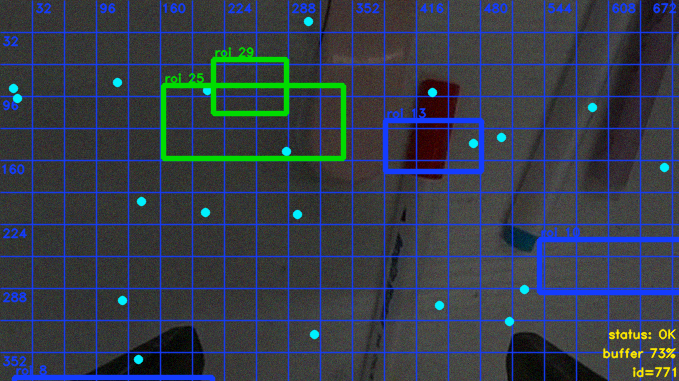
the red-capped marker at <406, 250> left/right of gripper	Right
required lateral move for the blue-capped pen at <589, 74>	Right
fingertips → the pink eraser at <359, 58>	2.9 inches
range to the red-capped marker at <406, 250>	8.1 inches
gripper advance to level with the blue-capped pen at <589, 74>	3.7 inches
